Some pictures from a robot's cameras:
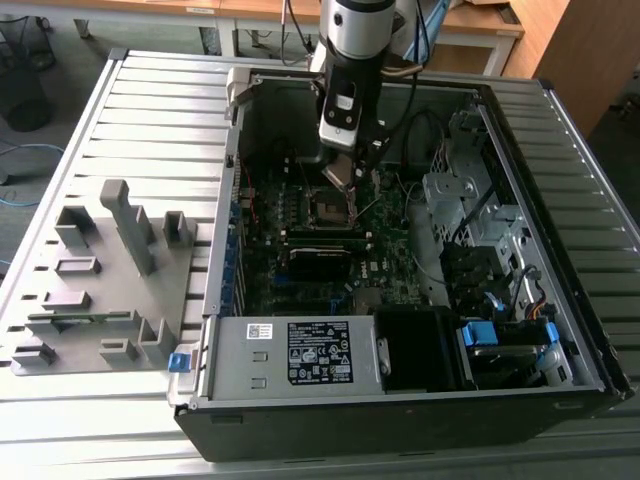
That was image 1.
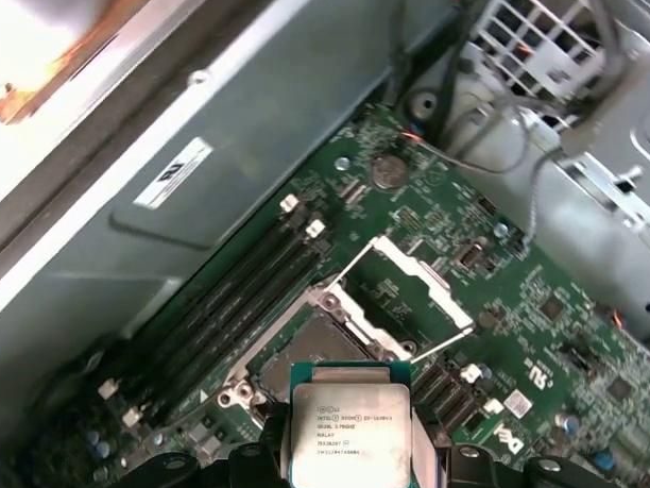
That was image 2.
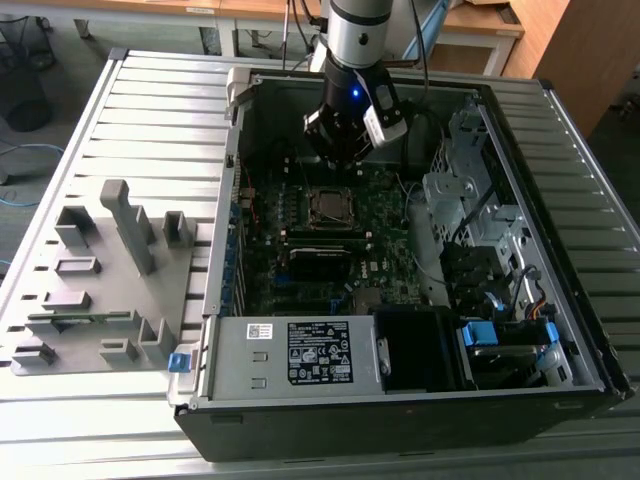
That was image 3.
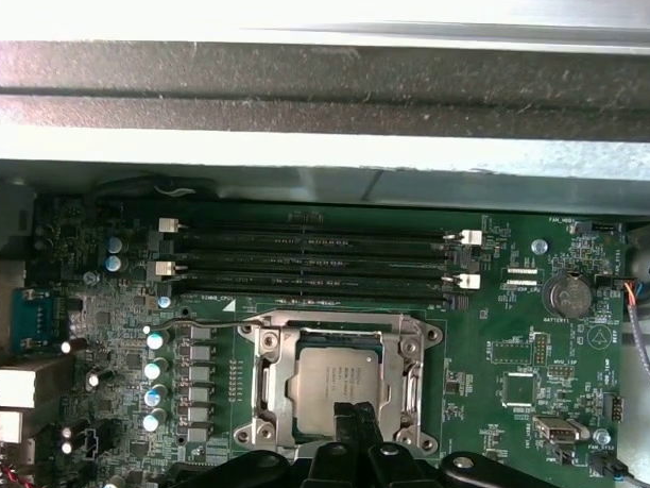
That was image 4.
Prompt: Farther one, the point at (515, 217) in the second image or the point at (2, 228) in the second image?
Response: Measured from the camera, the farther of the point at (515, 217) in the second image and the point at (2, 228) in the second image is the point at (515, 217) in the second image.

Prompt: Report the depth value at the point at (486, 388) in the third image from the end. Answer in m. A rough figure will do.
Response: The point at (486, 388) in the third image from the end appears at a camera distance of 0.22 m.

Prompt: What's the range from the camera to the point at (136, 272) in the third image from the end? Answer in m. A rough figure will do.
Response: From where the picture was taken, the point at (136, 272) in the third image from the end is about 0.19 m away.

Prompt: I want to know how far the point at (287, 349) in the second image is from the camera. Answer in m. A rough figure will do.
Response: The camera sees the point at (287, 349) in the second image at a depth of 0.24 m.

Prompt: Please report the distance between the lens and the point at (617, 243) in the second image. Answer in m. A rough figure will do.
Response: The estimated depth of the point at (617, 243) in the second image from the camera is 0.26 m.

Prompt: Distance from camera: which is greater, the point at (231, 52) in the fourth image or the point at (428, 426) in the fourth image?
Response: Comparing the point at (231, 52) in the fourth image with the point at (428, 426) in the fourth image, the object at greater depth is the point at (428, 426) in the fourth image.

